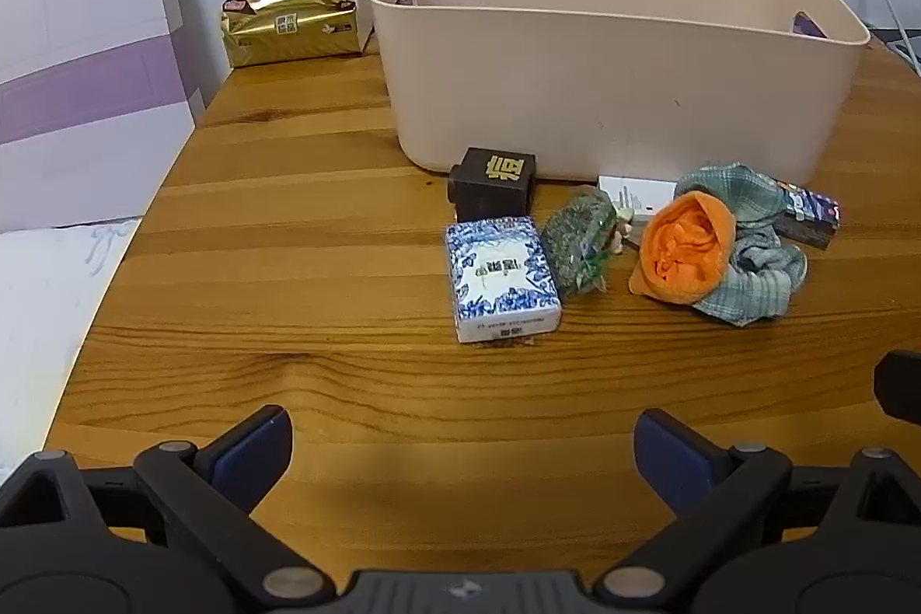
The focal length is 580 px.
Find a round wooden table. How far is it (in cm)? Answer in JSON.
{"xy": [309, 250], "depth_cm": 32.2}
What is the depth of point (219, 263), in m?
0.319
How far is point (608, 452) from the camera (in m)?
0.229
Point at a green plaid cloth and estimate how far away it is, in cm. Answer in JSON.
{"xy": [752, 266], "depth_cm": 27.4}
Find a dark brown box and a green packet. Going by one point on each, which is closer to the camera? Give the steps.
Dark brown box: at (493, 180), depth ≈ 30.4 cm
Green packet: at (577, 238), depth ≈ 26.6 cm
Depths: 26.6 < 30.4
Closer: green packet
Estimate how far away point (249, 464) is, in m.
0.114
